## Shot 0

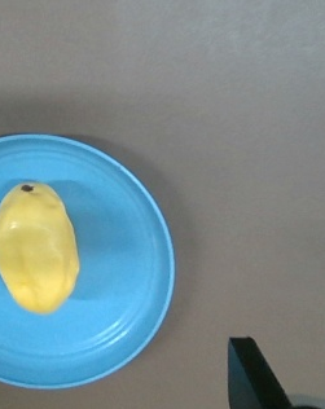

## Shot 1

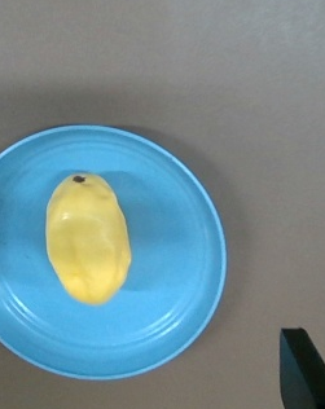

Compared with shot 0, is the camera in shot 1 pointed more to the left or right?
Left
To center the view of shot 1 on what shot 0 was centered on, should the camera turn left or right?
Right
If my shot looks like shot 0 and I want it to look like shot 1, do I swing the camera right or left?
Left
